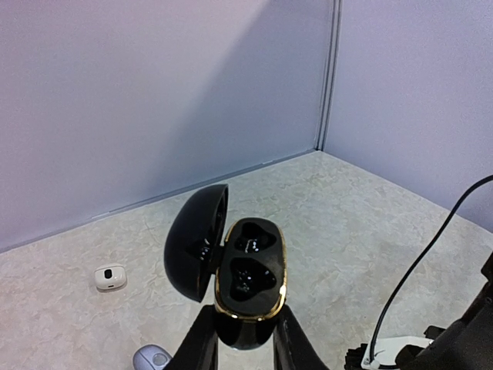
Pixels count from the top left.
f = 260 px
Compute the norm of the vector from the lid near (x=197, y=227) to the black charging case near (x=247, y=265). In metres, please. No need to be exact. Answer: Best guess: 0.02 metres.
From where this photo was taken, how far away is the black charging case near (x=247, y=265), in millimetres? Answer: 85 millimetres, roughly.
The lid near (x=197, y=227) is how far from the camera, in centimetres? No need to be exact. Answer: The depth is 8 centimetres.
